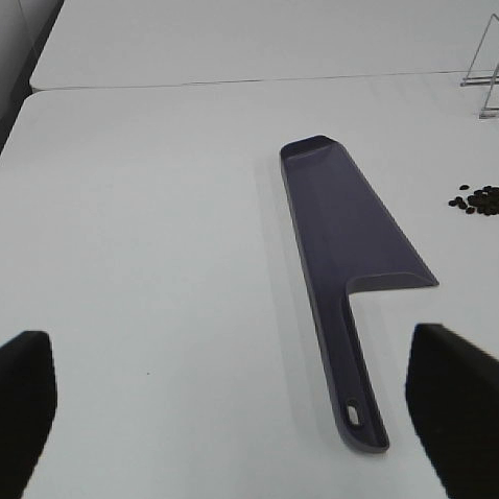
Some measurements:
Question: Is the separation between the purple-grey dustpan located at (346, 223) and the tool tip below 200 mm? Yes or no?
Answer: No.

